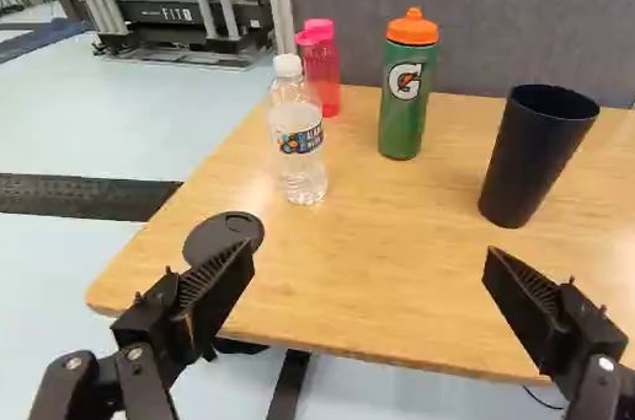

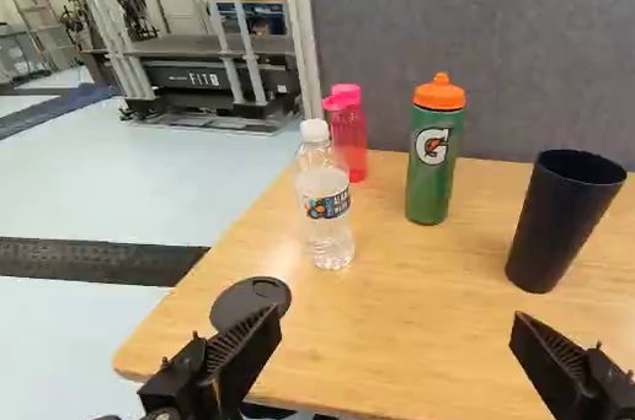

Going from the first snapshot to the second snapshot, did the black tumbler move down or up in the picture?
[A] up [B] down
[B]

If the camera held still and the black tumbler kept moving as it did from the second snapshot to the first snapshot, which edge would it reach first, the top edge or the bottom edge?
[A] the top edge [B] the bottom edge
[A]

